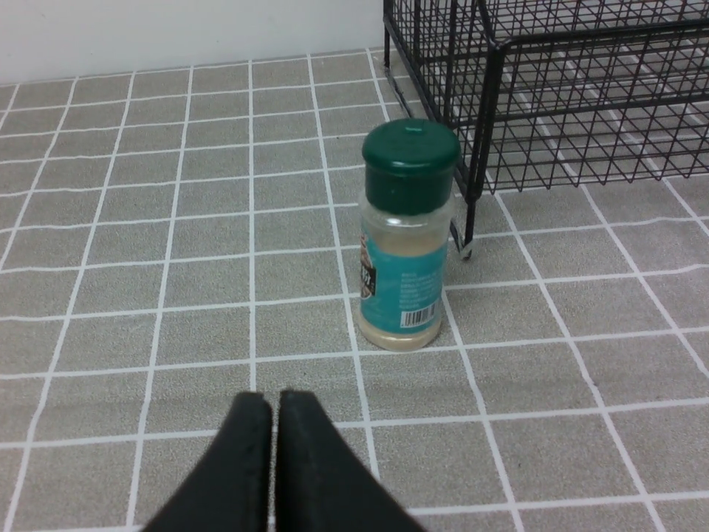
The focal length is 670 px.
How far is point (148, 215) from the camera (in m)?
0.408
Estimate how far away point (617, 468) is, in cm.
25.9
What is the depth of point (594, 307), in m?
0.323
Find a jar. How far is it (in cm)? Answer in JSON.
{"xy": [412, 146], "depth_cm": 25.5}
